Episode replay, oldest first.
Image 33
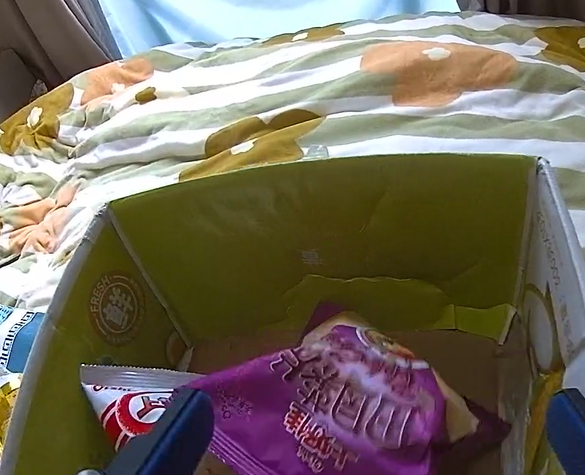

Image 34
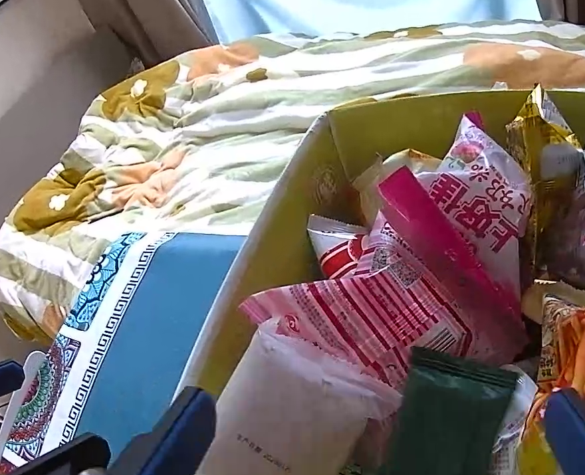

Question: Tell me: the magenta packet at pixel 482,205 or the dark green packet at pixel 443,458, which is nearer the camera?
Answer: The dark green packet.

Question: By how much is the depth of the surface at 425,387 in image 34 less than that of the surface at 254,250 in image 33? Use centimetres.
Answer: 7 cm.

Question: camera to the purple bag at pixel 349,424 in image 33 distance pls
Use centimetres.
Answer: Around 15 cm.

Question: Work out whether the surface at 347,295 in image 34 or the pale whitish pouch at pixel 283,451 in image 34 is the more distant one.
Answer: The surface at 347,295 in image 34.

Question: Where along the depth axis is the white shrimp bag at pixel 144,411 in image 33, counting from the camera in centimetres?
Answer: Around 18 cm.

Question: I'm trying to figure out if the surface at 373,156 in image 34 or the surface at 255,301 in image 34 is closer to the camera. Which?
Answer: The surface at 255,301 in image 34.

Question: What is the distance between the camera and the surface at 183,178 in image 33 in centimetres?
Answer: Around 76 cm.

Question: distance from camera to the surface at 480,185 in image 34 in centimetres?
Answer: Around 18 cm.

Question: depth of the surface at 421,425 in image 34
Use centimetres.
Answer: Around 16 cm.

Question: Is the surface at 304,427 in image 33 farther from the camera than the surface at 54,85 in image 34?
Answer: Nope.

